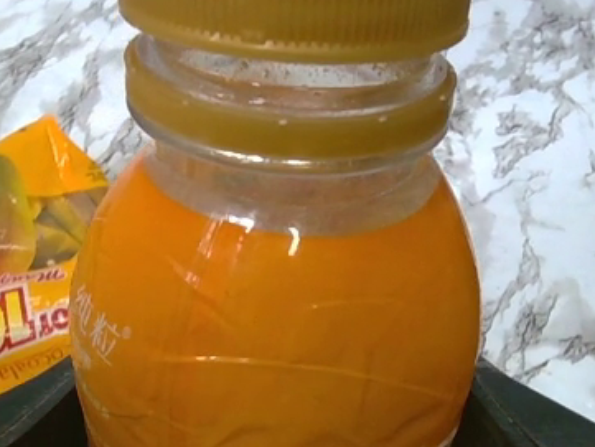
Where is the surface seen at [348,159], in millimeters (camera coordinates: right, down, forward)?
(5, -7, 69)

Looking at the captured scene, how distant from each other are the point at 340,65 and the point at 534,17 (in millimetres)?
533

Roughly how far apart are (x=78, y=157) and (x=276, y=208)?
0.310m

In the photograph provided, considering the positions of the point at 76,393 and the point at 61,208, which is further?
the point at 61,208

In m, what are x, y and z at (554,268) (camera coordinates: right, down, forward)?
(0.150, 0.026, 0.373)

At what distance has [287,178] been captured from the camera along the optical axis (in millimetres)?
71

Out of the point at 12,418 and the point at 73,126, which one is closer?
the point at 12,418

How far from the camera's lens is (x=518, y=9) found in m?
0.543

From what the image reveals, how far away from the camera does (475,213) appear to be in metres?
0.400

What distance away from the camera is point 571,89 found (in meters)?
0.478

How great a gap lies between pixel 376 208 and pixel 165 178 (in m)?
0.025

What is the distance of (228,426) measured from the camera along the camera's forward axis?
7.6cm

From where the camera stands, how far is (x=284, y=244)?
0.074 meters

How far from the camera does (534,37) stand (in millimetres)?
518

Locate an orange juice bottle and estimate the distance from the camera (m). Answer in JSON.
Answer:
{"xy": [277, 399], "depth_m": 0.075}

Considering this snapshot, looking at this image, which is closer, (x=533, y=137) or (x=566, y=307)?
(x=566, y=307)

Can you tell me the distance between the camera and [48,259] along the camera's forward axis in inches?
11.82

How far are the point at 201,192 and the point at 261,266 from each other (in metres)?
0.011
